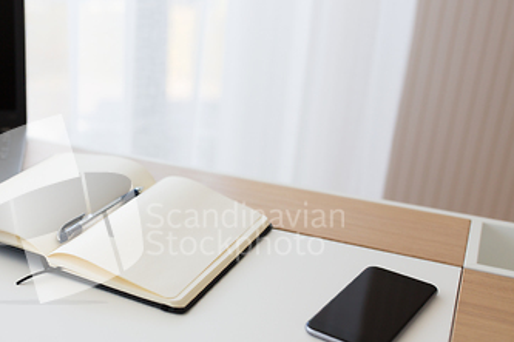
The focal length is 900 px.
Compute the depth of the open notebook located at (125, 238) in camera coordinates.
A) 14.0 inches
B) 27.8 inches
B) 27.8 inches
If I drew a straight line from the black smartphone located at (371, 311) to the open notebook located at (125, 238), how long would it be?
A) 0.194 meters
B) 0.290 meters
A) 0.194 meters
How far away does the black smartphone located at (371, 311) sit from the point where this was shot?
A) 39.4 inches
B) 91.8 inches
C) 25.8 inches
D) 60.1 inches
C) 25.8 inches
